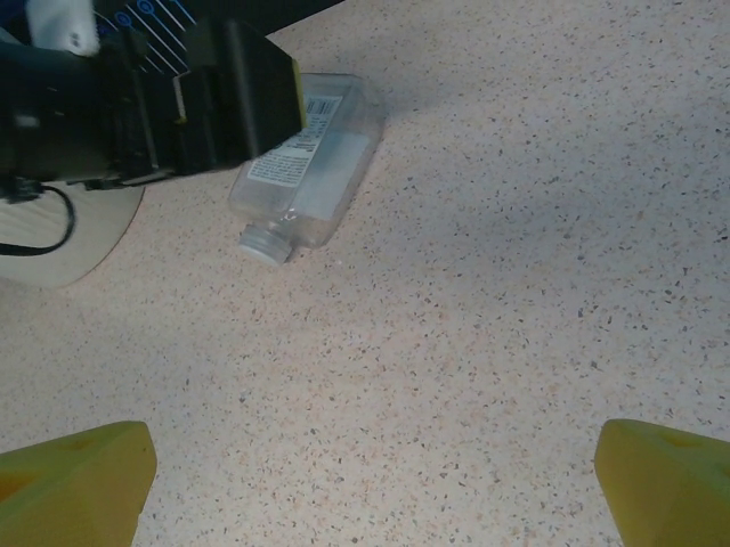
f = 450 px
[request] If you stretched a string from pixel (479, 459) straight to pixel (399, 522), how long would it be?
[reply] 6.2 cm.
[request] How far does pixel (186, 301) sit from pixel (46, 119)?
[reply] 26.2 cm.
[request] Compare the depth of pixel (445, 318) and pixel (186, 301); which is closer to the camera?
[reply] Pixel (445, 318).
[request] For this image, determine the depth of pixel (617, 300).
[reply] 26.3 cm.
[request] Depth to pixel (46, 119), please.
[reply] 17.6 cm.
